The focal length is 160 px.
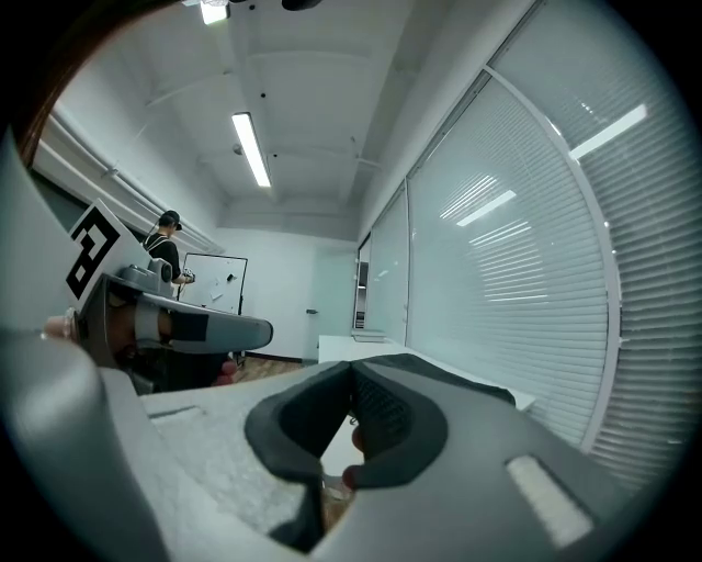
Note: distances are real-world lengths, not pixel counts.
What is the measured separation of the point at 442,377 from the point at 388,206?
1.961 meters

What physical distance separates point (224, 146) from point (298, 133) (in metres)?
1.342

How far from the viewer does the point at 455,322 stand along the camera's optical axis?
747 mm

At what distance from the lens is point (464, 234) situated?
752mm

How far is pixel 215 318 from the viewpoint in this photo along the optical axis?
93mm

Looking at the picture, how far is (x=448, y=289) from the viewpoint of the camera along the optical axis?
843 mm

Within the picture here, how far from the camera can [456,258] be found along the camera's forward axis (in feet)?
2.621

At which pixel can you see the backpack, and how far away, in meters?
(449, 374), 0.442 meters

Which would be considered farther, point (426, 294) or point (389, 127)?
point (389, 127)

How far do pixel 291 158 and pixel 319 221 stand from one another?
141.0 cm

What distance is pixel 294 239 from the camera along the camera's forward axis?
132.44 inches

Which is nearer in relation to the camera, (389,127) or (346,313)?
(389,127)

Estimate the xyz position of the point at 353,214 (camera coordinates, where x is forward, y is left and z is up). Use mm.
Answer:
(3704, -61, 1500)

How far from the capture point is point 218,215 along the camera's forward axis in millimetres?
3113

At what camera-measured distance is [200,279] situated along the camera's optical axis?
218.6 centimetres

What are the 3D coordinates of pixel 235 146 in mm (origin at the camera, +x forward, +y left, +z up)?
(1659, 1617, 1852)

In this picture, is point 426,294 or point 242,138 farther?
point 242,138

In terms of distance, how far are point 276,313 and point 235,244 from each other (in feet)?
5.830
